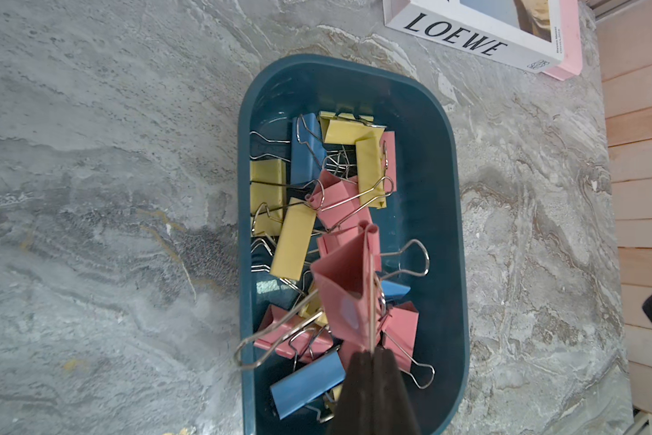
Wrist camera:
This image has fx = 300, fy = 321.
1. For my lab report, what is the width of the blue binder clip at (x=321, y=375)?
2.2 cm
2. Camera distance of the yellow clip at (x=287, y=263)?
20.6 cm
